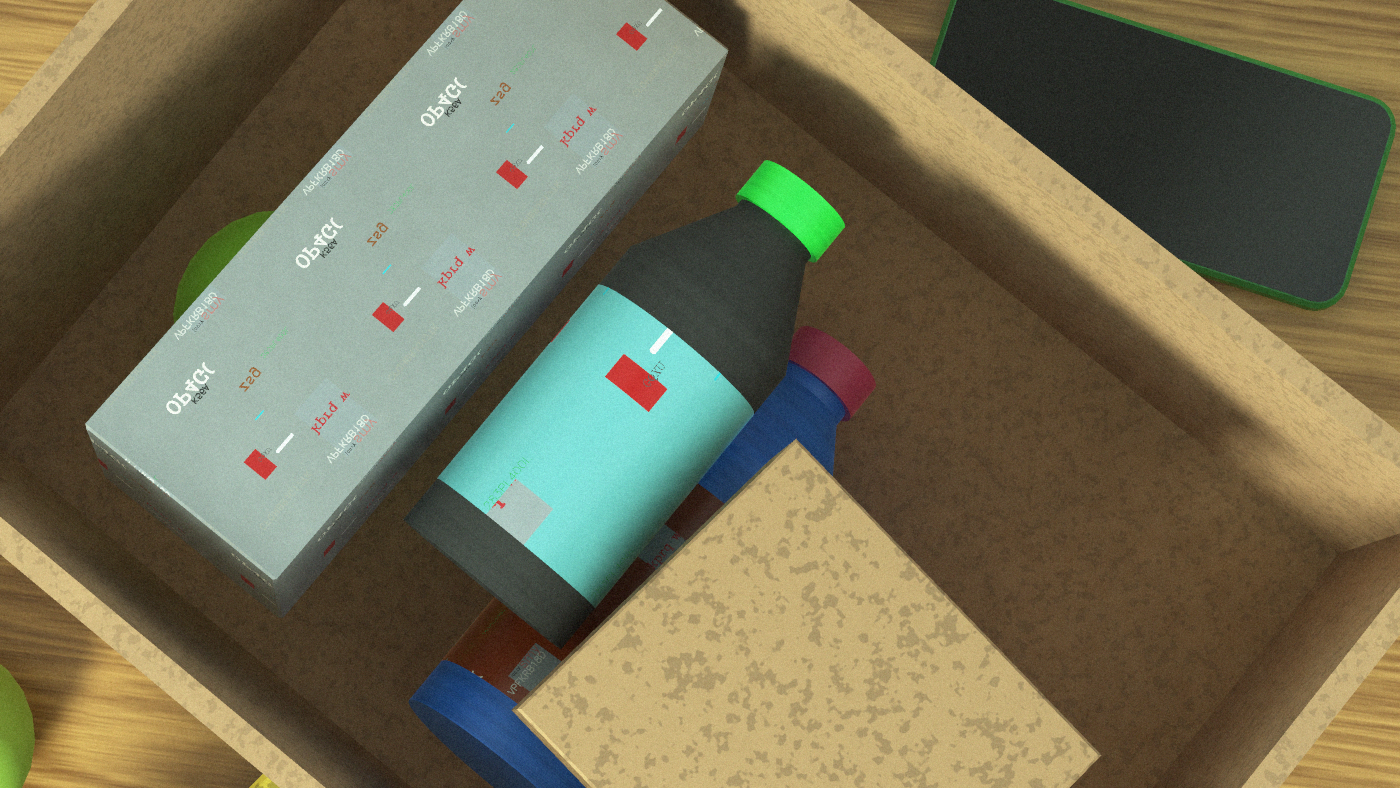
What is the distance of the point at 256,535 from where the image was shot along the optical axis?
819 mm

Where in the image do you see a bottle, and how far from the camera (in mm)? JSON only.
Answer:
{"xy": [629, 406], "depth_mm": 822}

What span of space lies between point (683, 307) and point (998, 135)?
0.099m

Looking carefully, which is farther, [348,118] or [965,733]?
[348,118]

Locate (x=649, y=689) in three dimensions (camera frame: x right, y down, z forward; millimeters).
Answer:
(-13, 78, 790)

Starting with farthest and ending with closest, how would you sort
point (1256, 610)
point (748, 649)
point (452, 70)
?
point (1256, 610) > point (452, 70) > point (748, 649)

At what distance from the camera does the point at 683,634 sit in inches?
31.18

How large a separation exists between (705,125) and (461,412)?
123 millimetres

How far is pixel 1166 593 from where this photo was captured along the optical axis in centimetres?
95.7

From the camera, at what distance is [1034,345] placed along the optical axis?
968 mm

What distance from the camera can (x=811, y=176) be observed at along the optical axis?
976mm

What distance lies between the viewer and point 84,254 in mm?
935

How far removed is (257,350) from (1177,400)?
11.32 inches

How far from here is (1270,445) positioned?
88.6 cm

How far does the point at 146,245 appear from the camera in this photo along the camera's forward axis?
3.210 feet

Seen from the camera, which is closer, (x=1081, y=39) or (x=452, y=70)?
(x=452, y=70)

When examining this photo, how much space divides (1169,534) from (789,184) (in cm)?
19.9

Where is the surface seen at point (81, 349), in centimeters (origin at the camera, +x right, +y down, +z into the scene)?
(-20.2, -1.4, 97.5)
